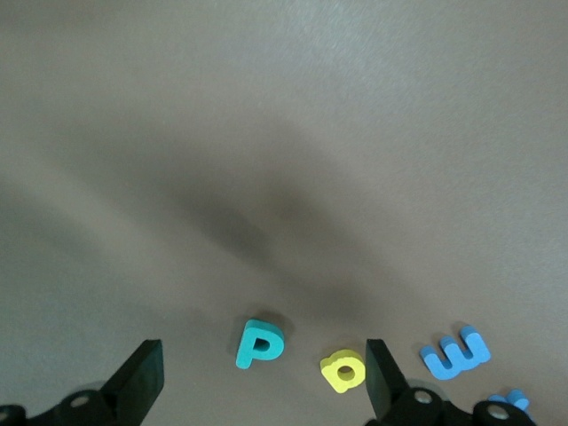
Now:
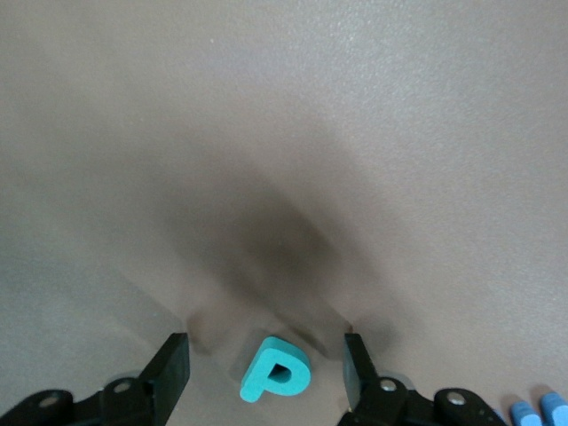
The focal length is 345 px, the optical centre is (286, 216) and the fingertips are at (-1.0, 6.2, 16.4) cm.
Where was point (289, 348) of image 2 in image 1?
[266, 325]
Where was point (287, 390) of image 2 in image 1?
[269, 356]
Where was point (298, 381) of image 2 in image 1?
[275, 348]
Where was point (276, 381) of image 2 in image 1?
[259, 350]
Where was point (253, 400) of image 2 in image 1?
[246, 367]
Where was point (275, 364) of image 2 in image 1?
[256, 338]
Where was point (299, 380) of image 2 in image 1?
[276, 347]
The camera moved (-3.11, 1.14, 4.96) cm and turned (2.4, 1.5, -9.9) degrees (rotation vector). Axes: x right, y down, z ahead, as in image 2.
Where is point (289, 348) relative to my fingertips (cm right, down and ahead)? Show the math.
In image 1: (266, 325)
Lens distortion: small
With the camera's turn undone = (266, 325) rotated by (-2.4, -1.5, 9.9) degrees = (237, 335)
Shift in x = 237 - 289 = -52 px
Pixels from centre = 237 - 286 = -49 px
Depth = (focal length * move right - pixels from centre * move ahead) / shift = (345 * (-3.11) - (-49) * 4.96) / (-52) = (-1072.95 - (-243.04)) / (-52) = -829.91 / (-52) = 16.0 cm
Right of the camera = (x - centre x) * depth / focal length = (289 - 286) * 16.0 / 345 = 0.1 cm
Down from the camera = (y - centre y) * depth / focal length = (348 - 216) * 16.0 / 345 = 6.1 cm
From the fingertips = (right, down, depth) - fingertips = (0.1, 6.1, 16.0) - (-1.0, 6.2, 16.4) = (1.1, -0.1, -0.4) cm
Between the fingers? yes
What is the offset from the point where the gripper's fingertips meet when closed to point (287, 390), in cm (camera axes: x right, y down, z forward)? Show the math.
In image 1: (269, 356)
Lens distortion: small
With the camera's turn undone = (269, 356) rotated by (-2.4, -1.5, 9.9) degrees = (234, 368)
Shift in x = 234 - 287 = -53 px
Pixels from centre = 234 - 286 = -52 px
Depth = (focal length * move right - pixels from centre * move ahead) / shift = (345 * (-3.11) - (-52) * 4.96) / (-53) = (-1072.95 - (-257.92)) / (-53) = -815.03 / (-53) = 15.4 cm
Right of the camera = (x - centre x) * depth / focal length = (287 - 286) * 15.4 / 345 = 0.0 cm
Down from the camera = (y - centre y) * depth / focal length = (390 - 216) * 15.4 / 345 = 7.8 cm
From the fingertips = (right, down, depth) - fingertips = (0.0, 7.8, 15.4) - (-1.0, 6.2, 16.4) = (1.0, 1.6, -1.0) cm
Between the fingers? maybe
